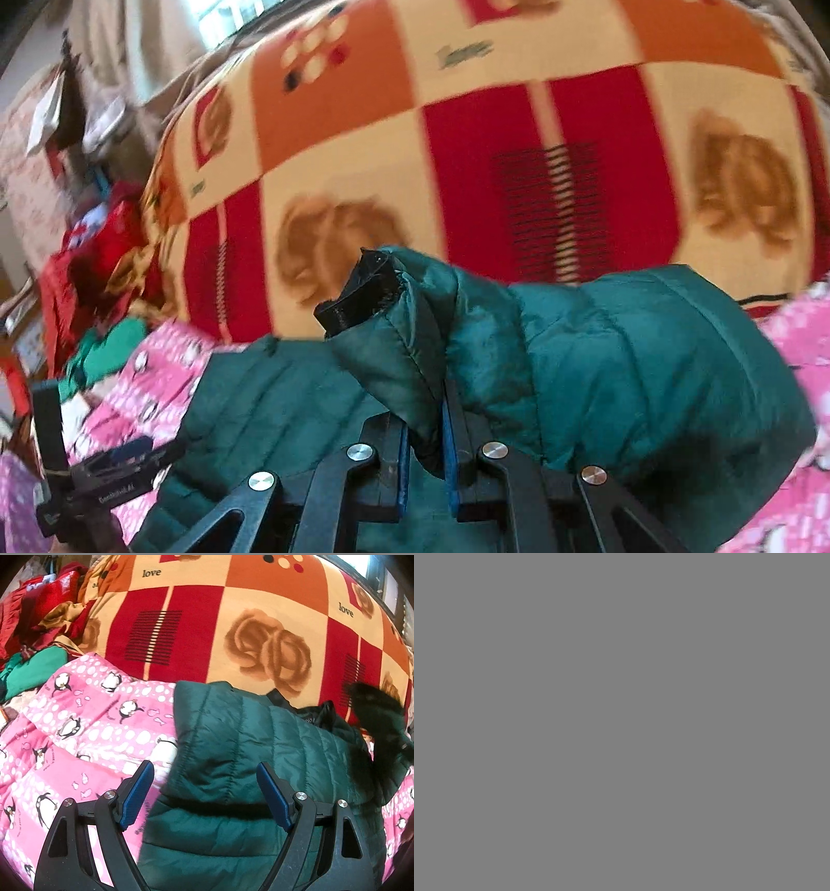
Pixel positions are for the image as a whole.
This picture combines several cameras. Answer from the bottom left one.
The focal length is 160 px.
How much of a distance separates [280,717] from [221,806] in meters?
0.152

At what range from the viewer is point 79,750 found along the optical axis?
0.602ft

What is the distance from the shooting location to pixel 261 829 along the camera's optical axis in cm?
12.6

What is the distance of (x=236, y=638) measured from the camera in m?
0.290

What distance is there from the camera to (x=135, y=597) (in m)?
0.288

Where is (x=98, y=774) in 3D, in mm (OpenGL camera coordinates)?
(-139, -65, -167)

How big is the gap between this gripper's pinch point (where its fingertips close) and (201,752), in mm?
27

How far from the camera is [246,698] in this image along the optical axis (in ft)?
0.766

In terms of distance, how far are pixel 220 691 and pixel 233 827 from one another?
0.572 feet

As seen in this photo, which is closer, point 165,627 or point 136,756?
point 136,756

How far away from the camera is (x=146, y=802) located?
15.0cm

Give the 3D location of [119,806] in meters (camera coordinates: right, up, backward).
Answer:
(-0.044, -0.042, -0.065)

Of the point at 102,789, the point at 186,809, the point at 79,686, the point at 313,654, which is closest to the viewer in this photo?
the point at 186,809

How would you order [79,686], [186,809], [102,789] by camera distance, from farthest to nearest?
[79,686] → [102,789] → [186,809]

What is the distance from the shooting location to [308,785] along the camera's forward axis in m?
0.146

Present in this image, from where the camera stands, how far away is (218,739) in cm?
16.7

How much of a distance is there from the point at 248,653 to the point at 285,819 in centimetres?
30.5

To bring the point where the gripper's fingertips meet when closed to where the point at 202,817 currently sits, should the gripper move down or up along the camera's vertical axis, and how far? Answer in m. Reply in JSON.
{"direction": "down", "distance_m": 0.051}

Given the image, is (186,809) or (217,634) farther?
(217,634)

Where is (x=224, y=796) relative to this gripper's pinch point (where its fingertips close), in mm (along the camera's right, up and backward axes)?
(17, -31, -5)

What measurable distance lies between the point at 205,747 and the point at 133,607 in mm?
393

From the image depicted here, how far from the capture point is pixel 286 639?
275mm

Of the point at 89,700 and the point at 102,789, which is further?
the point at 89,700

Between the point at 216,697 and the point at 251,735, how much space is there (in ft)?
0.229

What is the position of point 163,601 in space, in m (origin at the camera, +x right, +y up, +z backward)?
(-0.101, 0.298, -0.291)

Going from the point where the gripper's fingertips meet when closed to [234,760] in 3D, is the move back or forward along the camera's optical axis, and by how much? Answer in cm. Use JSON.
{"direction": "forward", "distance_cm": 2.6}

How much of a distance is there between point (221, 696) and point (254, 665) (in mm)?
140
